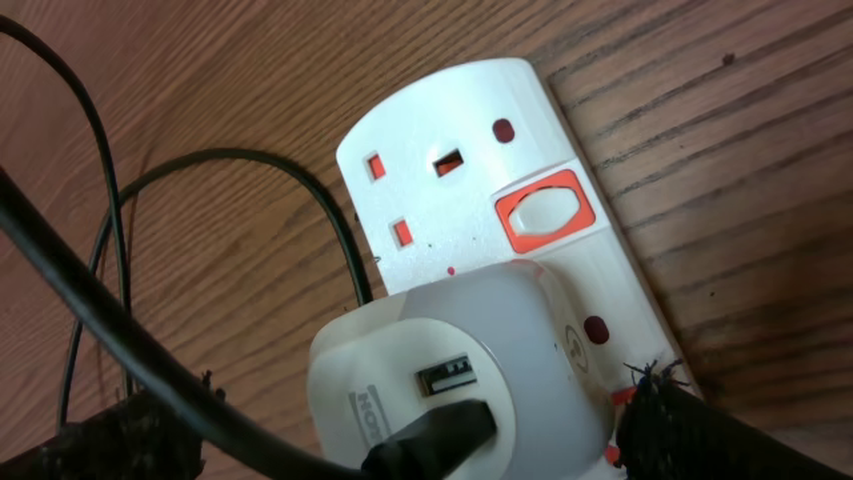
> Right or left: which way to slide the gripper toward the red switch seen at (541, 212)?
right
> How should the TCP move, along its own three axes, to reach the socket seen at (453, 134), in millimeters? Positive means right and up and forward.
[8, 48, 49]
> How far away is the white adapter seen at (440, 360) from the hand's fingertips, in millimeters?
15
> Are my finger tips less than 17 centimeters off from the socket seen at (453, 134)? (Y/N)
Y
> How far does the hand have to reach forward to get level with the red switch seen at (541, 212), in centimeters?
3.1
